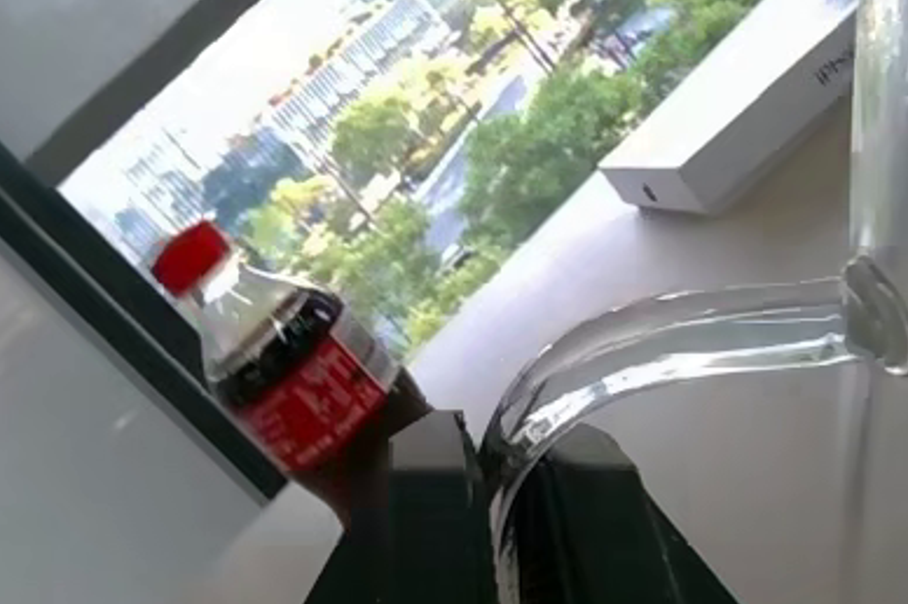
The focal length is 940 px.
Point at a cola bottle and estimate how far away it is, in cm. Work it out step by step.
Pixel: (312, 382)
Edge pixels: (229, 408), (342, 302)
Apparent size = sqrt((342 - 229)^2 + (408 - 302)^2) = 155 px
Actual size ≈ 5.3 cm
Depth = focal length * actual size / apparent size = 940 * 5.3 / 155 = 32.1 cm
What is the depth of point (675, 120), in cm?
45.7
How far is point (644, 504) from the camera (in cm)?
7.5
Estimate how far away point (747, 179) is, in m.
0.41
